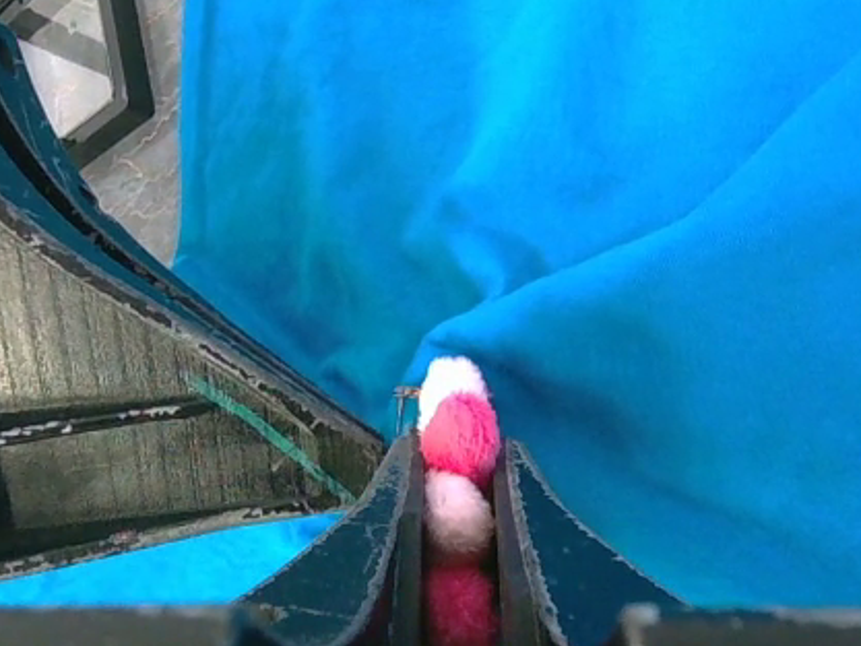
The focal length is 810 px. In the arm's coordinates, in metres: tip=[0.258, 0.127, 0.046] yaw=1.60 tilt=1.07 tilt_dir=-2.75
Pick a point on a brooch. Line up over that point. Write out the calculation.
Brooch: at (459, 432)
Spot straight below the gripper: (543, 453)
Error right in the image: about 0.008 m (as if seen from straight overhead; perspective puts the point's pixel left of the landing spot)
Error up in the image: about 0.006 m
Image right, in the arm's axes = (cos(yaw), sin(yaw)) = (cos(1.60), sin(1.60)) = (-0.029, 1.000)
Image up, in the arm's axes = (-sin(yaw), cos(yaw)) = (-1.000, -0.029)
Move = error right * image right + error up * image up = 0.008 * (-0.029, 1.000) + 0.006 * (-1.000, -0.029) = (-0.006, 0.008) m
New position = tip + move = (0.258, 0.127) + (-0.006, 0.008) = (0.252, 0.135) m
Distance to move = sqrt((-0.006)^2 + 0.008^2) = 0.010 m
Lined up to begin with (within 0.02 m)? 0.010 < 0.02, so yes
